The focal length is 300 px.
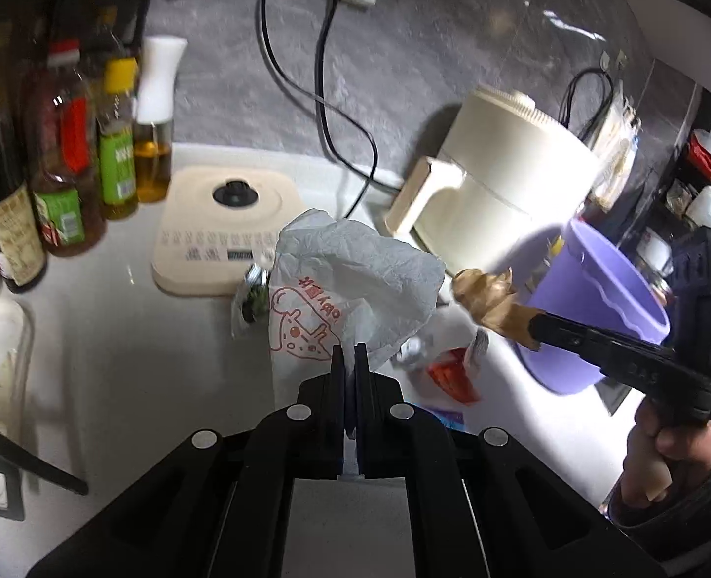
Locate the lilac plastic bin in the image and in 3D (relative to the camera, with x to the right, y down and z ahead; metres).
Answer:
(593, 306), at (0.242, 0.021, 0.238)

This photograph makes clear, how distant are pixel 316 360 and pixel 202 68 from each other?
15.30 inches

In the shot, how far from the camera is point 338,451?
67 mm

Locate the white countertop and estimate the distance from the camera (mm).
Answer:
[125,356], 182 mm

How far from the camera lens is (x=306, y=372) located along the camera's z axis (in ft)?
0.403

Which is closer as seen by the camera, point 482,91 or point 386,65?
point 482,91

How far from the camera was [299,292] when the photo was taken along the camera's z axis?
13.1 centimetres

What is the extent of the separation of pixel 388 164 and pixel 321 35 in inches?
9.65

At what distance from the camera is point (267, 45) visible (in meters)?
0.276

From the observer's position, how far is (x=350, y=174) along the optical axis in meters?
0.463

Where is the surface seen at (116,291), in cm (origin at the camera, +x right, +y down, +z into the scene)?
(-21.8, 0.5, 21.5)

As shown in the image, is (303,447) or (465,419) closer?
(303,447)

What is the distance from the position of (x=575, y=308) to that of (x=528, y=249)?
0.126 metres

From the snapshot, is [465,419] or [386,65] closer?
[465,419]

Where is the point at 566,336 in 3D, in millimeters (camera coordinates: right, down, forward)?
(141, 33, 166)

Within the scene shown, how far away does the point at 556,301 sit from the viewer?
0.953 feet

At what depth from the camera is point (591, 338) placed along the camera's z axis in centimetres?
14.8

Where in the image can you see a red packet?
[450, 380]

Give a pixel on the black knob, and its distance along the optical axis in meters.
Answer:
(235, 195), 0.329 meters

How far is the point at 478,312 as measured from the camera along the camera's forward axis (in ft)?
0.718

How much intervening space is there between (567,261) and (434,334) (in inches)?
6.81
